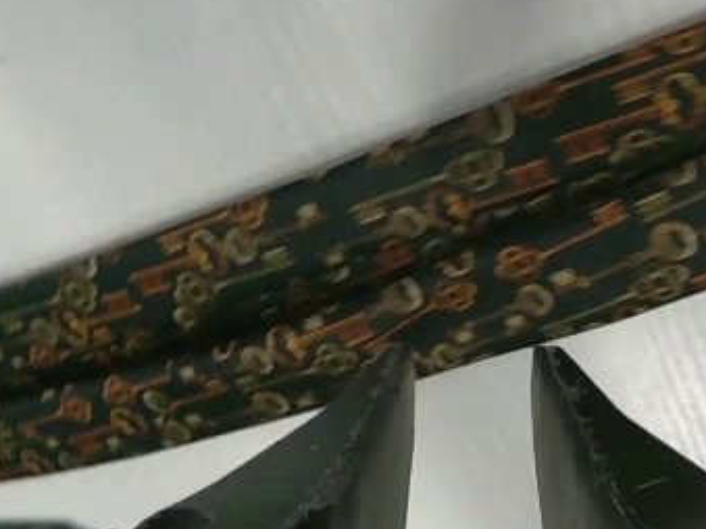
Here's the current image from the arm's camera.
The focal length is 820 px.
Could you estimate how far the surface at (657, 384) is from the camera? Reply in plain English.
The z-distance from the camera to the surface at (657, 384) is 21.4 centimeters.
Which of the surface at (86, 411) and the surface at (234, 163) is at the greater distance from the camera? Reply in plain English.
Of the surface at (86, 411) and the surface at (234, 163), the more distant from the viewpoint is the surface at (86, 411).
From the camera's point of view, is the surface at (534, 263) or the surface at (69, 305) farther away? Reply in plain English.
Of the surface at (69, 305) and the surface at (534, 263), the one sitting further away is the surface at (69, 305).
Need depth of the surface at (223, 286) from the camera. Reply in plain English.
Measured from the camera, the surface at (223, 286) is 22.2 centimeters away.
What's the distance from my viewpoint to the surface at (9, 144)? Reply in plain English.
The depth at the surface at (9, 144) is 22.6 centimeters.
